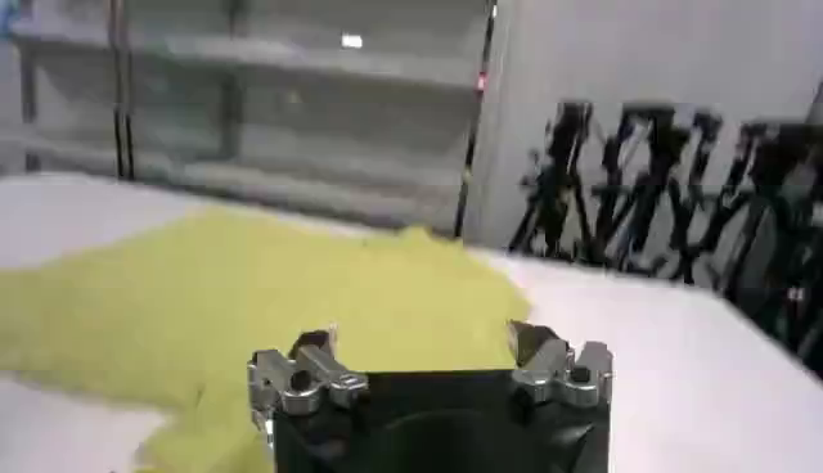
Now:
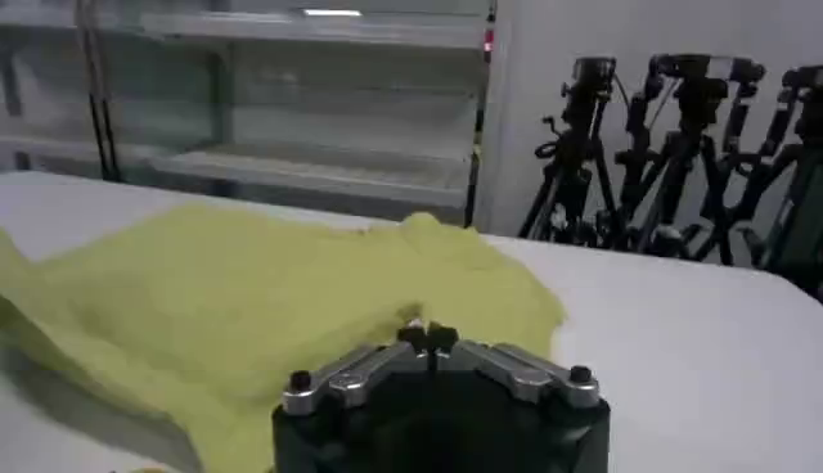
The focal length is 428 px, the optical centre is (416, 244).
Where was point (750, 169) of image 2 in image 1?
[710, 209]
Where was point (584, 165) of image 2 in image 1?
[563, 196]
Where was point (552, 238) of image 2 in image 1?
[532, 257]
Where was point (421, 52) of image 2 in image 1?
[420, 85]
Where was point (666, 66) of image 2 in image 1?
[637, 114]
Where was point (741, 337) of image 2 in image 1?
[667, 339]
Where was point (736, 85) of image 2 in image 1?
[698, 134]
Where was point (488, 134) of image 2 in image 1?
[478, 162]
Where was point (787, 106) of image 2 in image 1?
[743, 154]
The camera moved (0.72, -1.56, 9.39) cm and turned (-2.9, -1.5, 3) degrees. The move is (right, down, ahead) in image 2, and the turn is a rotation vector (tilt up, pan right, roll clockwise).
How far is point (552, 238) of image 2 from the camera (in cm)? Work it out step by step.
Match in image 1: (532, 257)
Lens distortion: small
With the camera's turn undone = (532, 257) rotated by (2.9, 1.5, -3) degrees = (544, 229)
Disparity in y = 229 - 238 = -9 px, too small to triangulate
Depth by eye ~ 108.9 cm
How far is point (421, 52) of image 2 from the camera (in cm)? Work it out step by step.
Match in image 1: (420, 85)
Lens distortion: small
With the camera's turn undone = (420, 85) rotated by (2.9, 1.5, -3) degrees = (422, 60)
Disparity in y = 60 - 52 = 8 px, too small to triangulate
Depth by eye ~ 129.6 cm
